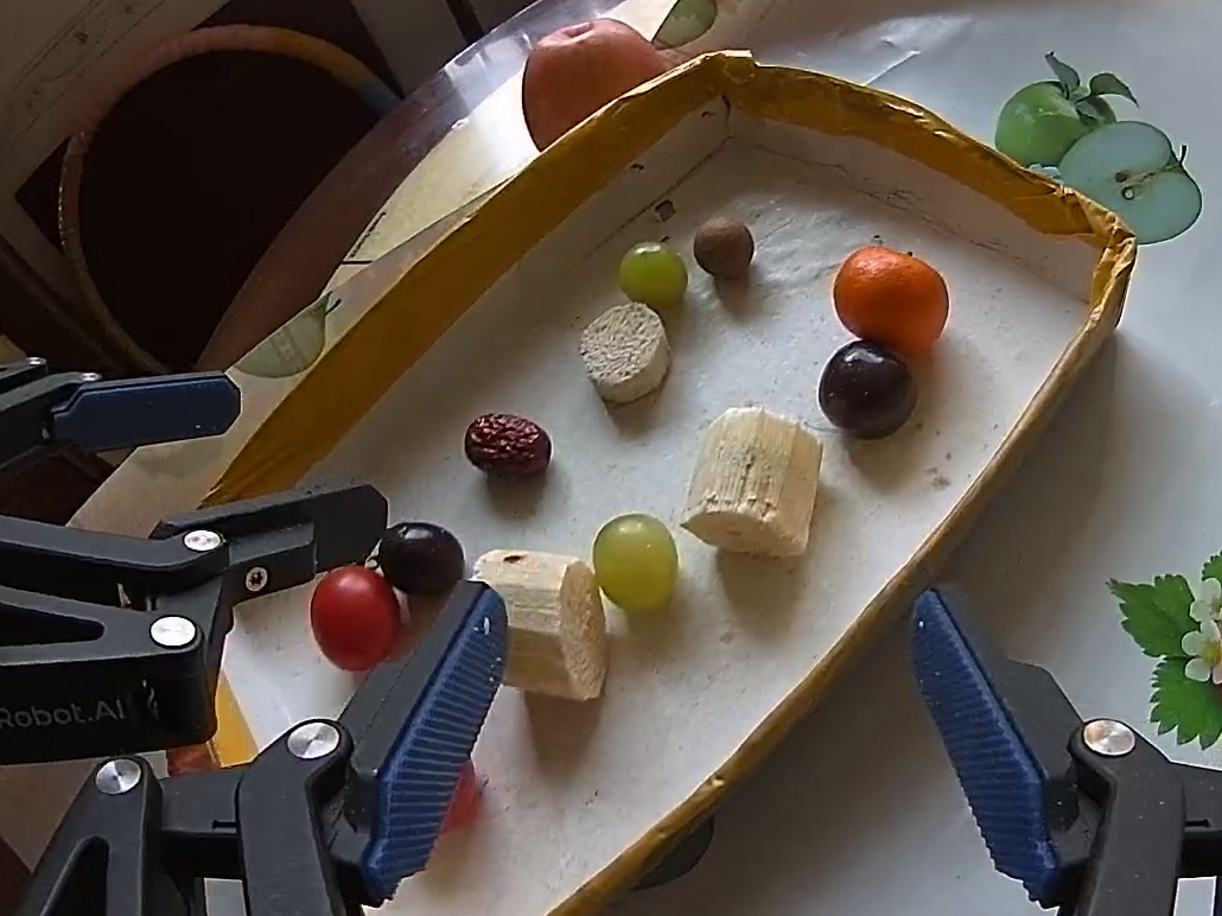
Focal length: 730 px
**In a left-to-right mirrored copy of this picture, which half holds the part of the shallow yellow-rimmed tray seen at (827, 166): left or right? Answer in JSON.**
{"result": "left"}

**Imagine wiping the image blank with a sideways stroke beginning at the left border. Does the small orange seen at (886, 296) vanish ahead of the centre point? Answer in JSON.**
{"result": "no"}

